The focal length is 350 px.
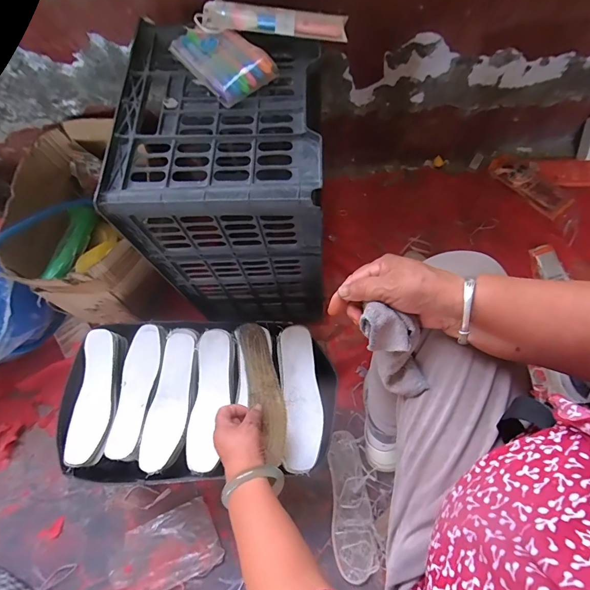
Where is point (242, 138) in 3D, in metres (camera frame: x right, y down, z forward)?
(-0.067, -0.202, 0.462)

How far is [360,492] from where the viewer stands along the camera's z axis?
0.685m

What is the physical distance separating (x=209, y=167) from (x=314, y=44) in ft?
0.791

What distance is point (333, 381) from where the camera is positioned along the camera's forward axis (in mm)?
620

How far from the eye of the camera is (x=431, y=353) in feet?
1.197

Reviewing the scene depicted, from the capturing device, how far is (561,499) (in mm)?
184

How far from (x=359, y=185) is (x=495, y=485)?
885 mm

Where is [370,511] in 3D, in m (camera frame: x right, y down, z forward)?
(0.152, 0.437, 0.670)

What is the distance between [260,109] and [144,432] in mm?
537

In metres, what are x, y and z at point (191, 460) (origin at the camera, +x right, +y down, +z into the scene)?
(-0.168, 0.271, 0.555)

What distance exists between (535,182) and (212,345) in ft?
3.066

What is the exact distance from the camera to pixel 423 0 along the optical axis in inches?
26.42

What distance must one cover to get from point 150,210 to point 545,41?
880mm

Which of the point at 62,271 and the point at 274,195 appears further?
the point at 62,271

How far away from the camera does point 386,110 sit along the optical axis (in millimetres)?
859

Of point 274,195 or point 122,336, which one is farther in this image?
point 122,336

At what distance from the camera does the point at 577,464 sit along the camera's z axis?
193 millimetres

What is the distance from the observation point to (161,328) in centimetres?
67.0

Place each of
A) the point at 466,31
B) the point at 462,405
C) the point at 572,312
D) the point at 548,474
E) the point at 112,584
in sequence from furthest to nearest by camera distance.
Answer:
the point at 466,31, the point at 112,584, the point at 462,405, the point at 572,312, the point at 548,474

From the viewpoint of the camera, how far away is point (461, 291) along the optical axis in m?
0.312

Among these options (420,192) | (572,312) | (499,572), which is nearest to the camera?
(499,572)

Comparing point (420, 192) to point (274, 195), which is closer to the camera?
point (274, 195)

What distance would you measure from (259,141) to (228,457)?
1.334 ft
